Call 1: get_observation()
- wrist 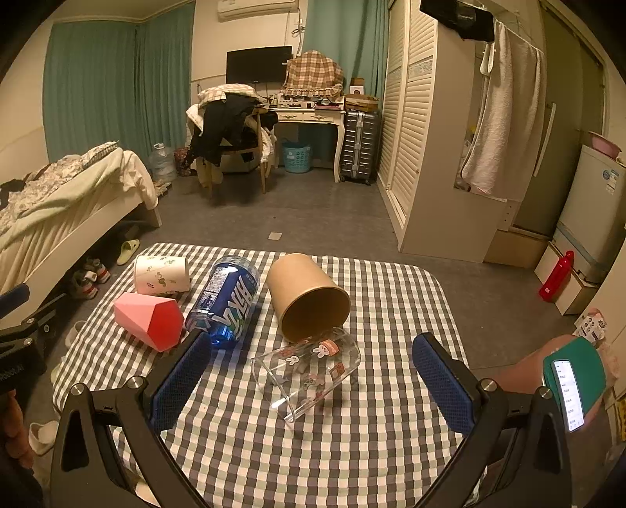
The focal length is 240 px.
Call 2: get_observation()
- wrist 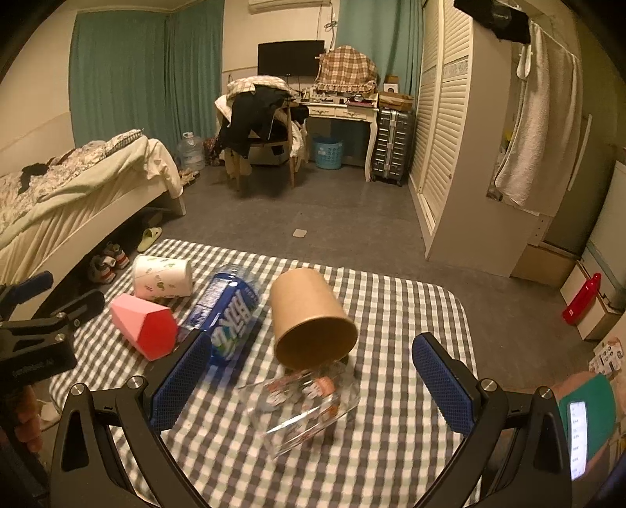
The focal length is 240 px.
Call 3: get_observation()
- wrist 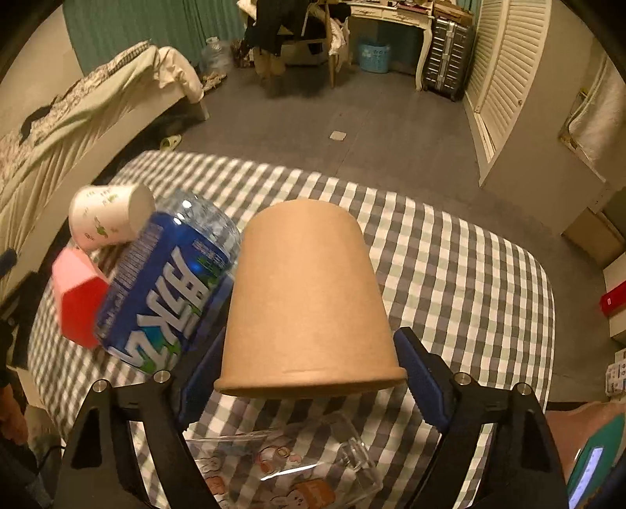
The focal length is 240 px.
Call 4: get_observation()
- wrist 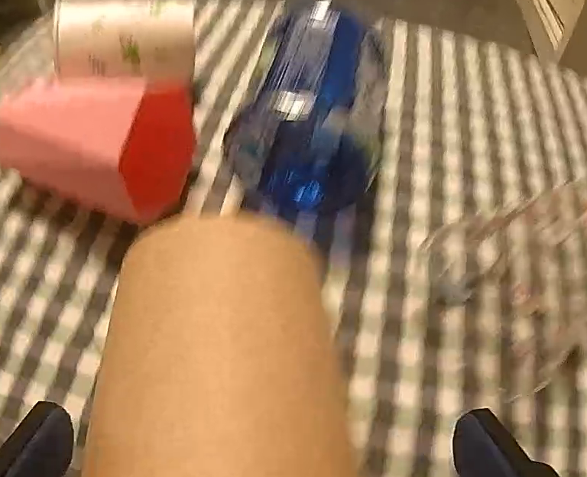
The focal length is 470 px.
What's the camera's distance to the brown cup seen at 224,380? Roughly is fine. 10 cm
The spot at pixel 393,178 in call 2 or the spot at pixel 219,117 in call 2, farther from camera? the spot at pixel 393,178 in call 2
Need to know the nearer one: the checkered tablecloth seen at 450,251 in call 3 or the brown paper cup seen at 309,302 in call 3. the brown paper cup
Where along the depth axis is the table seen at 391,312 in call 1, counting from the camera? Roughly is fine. 33 cm
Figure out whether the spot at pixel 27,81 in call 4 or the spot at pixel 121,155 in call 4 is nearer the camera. the spot at pixel 121,155 in call 4
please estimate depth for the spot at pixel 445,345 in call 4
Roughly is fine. 19 cm
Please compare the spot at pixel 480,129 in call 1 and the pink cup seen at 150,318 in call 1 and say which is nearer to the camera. the pink cup seen at 150,318 in call 1
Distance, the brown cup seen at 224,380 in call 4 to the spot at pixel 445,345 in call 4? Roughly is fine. 12 cm
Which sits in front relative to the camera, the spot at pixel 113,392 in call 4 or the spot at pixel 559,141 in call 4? the spot at pixel 113,392 in call 4
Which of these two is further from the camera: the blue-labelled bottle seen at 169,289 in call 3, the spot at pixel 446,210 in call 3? the spot at pixel 446,210 in call 3
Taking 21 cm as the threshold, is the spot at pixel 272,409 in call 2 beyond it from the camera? no
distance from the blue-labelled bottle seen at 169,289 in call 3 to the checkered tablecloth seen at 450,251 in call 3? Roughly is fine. 20 cm
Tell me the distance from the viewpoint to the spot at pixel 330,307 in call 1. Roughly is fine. 29 cm
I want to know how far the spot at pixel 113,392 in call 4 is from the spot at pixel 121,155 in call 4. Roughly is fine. 10 cm
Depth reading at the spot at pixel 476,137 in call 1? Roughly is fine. 85 cm
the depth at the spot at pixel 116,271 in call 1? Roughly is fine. 107 cm
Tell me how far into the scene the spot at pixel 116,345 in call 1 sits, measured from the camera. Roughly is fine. 24 cm
